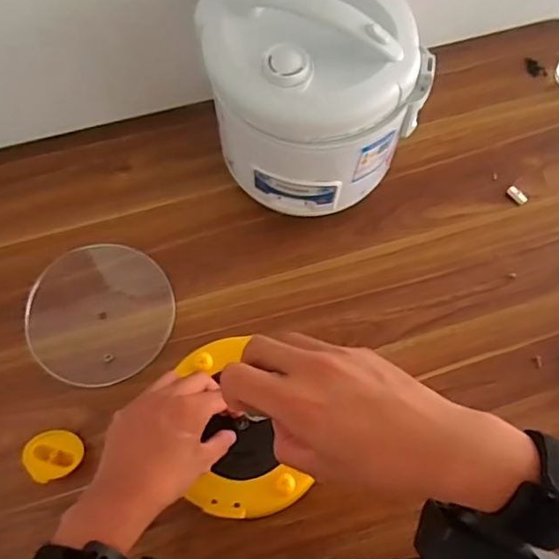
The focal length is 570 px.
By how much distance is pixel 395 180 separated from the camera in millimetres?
712

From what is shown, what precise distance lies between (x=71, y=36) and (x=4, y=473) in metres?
0.525

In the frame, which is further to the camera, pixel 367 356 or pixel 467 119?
pixel 467 119

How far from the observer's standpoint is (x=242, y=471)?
1.597ft

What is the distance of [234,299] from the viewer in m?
0.668

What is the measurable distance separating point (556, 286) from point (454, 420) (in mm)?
450

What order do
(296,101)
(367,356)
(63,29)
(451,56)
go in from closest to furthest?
(367,356) < (296,101) < (63,29) < (451,56)

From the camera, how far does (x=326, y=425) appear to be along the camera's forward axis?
0.306m

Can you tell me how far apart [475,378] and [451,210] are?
0.213 metres

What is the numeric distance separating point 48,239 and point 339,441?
1.610 ft

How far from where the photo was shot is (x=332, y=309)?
65.5 cm

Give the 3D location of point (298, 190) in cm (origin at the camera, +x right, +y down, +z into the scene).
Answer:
(2.0, -9.5, 60.5)

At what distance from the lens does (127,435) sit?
42.2 cm

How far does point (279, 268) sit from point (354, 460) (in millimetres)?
394

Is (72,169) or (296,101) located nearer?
(296,101)

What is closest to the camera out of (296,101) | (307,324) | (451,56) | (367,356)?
(367,356)

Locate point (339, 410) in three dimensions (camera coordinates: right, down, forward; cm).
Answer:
(3.2, 7.1, 30.5)

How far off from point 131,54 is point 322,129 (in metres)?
0.358

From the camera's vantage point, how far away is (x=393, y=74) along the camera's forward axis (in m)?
0.520

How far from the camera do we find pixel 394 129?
22.64 inches

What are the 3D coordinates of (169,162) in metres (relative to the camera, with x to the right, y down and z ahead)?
(-0.138, -0.147, 0.722)

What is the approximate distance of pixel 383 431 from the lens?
0.982ft

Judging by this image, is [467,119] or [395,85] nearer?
[395,85]
